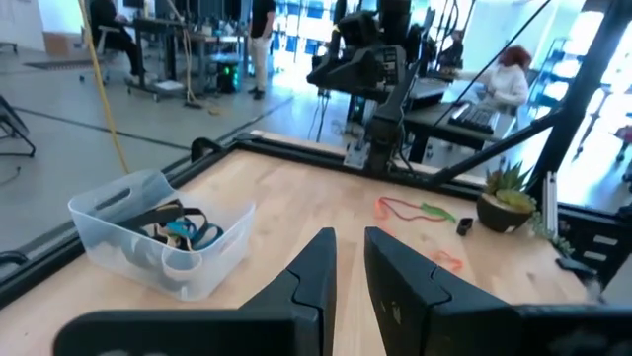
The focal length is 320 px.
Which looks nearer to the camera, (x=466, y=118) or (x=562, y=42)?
(x=466, y=118)

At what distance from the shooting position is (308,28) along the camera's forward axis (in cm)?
442.7

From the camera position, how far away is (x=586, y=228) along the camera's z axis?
0.719m

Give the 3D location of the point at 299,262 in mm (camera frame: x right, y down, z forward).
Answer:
(-5, 20, 77)

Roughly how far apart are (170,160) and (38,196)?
898mm

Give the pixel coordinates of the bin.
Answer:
(162, 242)

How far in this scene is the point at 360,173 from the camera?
78.1 cm

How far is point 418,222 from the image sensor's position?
24.25 inches

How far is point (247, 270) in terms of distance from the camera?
0.432m

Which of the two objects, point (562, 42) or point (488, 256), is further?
point (562, 42)

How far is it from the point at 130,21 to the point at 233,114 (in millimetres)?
1722

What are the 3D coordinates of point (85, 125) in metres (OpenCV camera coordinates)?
(-2.236, -0.535, 3.033)

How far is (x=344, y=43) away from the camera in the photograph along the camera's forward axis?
1.748 feet

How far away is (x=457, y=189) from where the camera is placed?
756 mm

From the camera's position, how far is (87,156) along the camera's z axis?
97.07 inches

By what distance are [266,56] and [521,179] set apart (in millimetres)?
4330

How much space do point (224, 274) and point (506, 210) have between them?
0.512 metres

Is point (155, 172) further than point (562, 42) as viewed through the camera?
No
